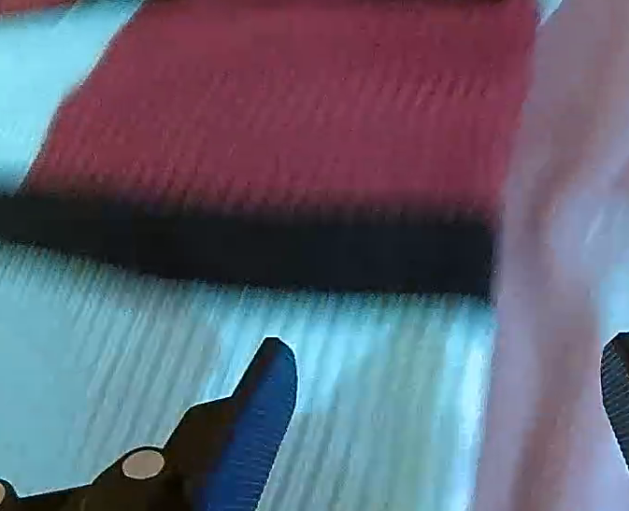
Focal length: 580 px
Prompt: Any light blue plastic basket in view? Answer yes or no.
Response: No.

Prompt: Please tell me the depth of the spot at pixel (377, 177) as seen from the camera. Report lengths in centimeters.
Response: 22.0 cm.

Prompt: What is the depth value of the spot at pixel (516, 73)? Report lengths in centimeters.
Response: 23.9 cm.

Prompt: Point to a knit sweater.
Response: (221, 136)

